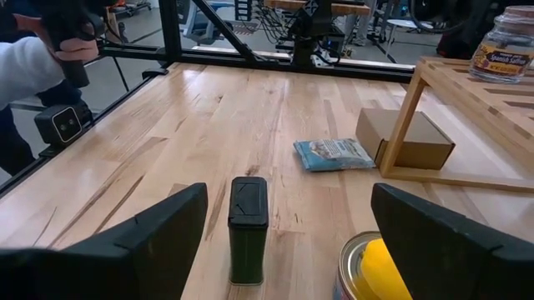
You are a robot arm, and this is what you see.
To line the hand up with the tin at <351, 287>, how far left or right, and how far up or down?
right by 5.6 centimetres, then down by 11.9 centimetres
What's the distance to the tin at <351, 287> from the camera position?
~21.2 centimetres
